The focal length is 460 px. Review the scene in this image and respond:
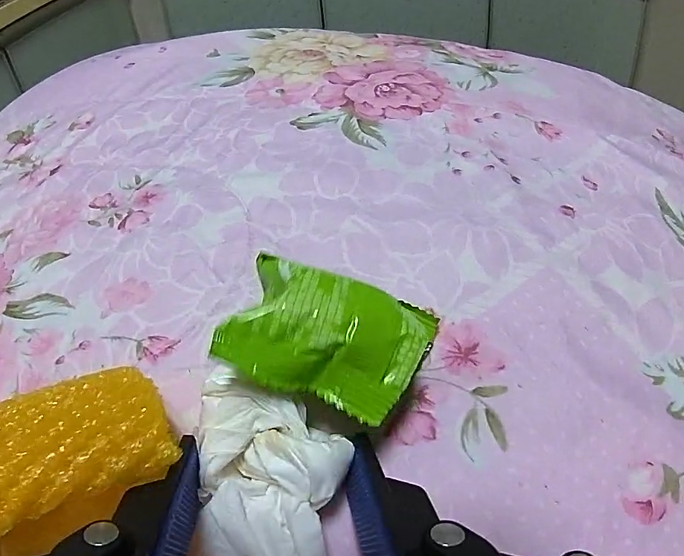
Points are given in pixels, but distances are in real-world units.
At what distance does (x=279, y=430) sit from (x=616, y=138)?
0.260 metres

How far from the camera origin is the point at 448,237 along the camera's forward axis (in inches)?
6.96

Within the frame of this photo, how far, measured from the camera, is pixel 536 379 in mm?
133

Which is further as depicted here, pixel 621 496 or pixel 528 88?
pixel 528 88

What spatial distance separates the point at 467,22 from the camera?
2.821 feet

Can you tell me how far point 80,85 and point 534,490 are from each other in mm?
394

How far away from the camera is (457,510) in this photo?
107 millimetres

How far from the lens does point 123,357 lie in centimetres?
14.3

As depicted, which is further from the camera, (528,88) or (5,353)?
(528,88)

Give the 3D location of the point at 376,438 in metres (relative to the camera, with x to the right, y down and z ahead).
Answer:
(0.010, 0.044, 0.122)

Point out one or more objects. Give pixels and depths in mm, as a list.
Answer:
- white crumpled bag [271, 519]: 92 mm
- green snack wrapper [331, 339]: 106 mm
- floral cloth [577, 220]: 185 mm

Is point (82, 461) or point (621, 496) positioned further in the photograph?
point (621, 496)

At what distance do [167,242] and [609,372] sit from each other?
0.578 feet

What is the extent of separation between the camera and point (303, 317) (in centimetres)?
10.9

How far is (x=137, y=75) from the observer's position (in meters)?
0.300

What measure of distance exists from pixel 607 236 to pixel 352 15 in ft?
2.940

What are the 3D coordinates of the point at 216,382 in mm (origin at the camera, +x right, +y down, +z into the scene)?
(-32, 27, 112)

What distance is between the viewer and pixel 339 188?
19.9 centimetres
